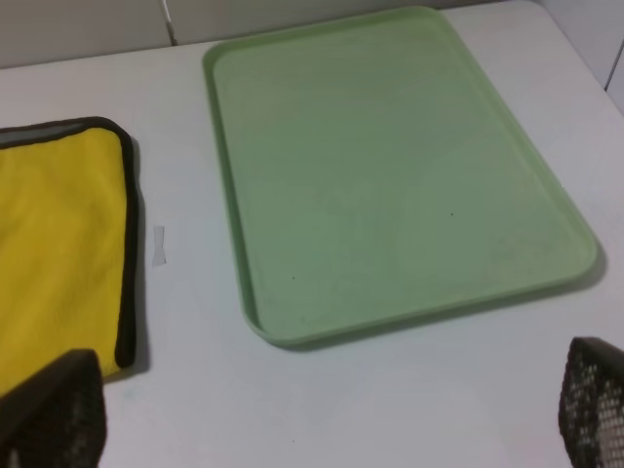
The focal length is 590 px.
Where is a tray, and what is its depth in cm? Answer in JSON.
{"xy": [391, 192], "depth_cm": 49.6}
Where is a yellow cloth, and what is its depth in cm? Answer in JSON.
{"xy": [61, 185], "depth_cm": 51.3}
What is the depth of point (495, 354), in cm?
40.2
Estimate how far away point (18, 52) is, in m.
0.62
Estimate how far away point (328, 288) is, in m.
0.44
